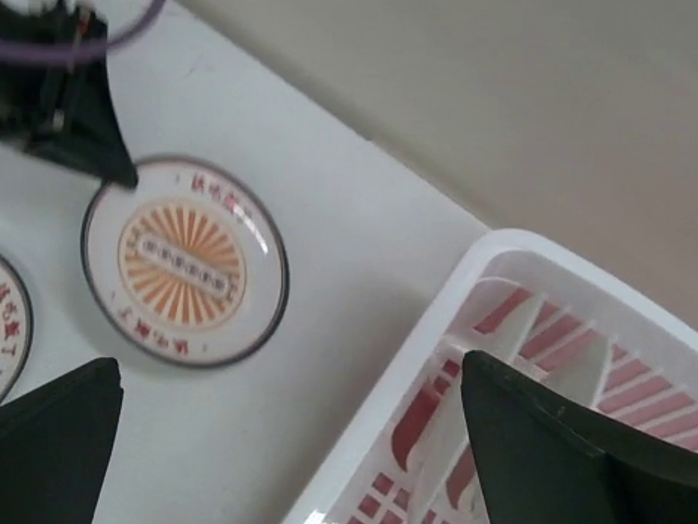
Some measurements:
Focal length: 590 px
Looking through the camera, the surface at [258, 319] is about 19.3 in away.
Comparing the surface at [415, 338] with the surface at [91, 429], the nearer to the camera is the surface at [91, 429].
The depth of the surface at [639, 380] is 17.7 in.
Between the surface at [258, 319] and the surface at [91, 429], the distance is 14.4 in.
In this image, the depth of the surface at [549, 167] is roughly 20.9 in.
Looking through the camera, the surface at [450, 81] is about 20.7 in away.
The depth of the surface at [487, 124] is 21.1 in.
